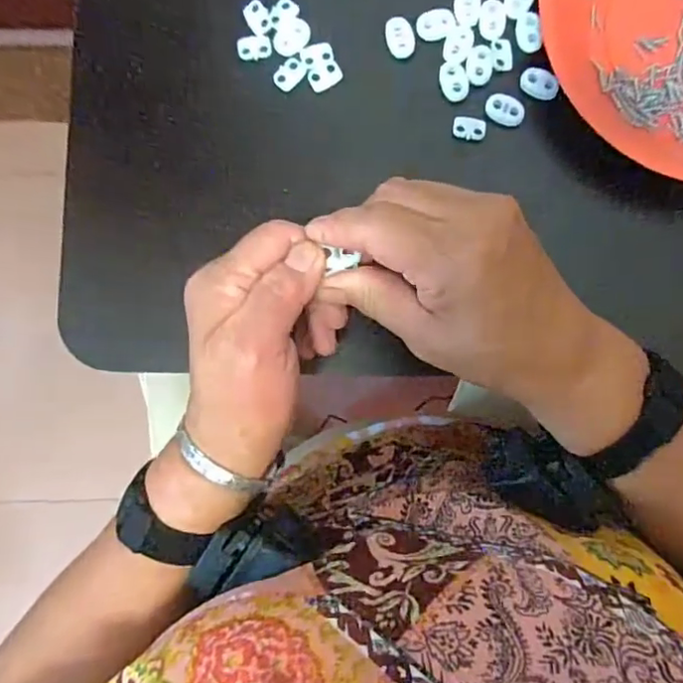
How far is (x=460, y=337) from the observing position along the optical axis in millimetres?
225

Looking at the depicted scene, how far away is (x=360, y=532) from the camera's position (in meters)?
0.286

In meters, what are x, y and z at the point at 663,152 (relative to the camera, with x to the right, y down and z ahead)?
(0.184, -0.108, 0.306)

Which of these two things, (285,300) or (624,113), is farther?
(624,113)

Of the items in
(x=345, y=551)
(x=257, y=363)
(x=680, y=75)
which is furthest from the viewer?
(x=680, y=75)

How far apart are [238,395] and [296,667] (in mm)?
106

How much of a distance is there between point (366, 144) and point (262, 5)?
0.318 ft

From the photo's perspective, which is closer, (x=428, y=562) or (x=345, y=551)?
(x=428, y=562)

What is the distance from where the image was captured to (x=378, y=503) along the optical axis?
0.314 m

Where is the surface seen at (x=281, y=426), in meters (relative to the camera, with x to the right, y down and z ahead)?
(-0.026, 0.039, 0.258)

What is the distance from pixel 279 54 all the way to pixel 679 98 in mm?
232

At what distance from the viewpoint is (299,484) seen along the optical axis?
1.229 feet

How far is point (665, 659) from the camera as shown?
0.183 m

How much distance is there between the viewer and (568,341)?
24.4 cm

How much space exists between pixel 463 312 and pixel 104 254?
0.706ft

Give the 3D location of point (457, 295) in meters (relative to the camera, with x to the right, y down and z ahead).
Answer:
(0.046, -0.018, 0.216)

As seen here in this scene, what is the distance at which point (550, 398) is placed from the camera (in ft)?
0.815

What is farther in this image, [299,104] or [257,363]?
[299,104]

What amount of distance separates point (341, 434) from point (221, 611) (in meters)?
0.216

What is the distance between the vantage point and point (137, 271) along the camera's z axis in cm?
34.0

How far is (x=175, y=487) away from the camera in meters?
0.269

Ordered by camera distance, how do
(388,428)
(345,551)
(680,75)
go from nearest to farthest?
(345,551) → (680,75) → (388,428)

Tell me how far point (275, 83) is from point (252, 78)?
0.014 meters
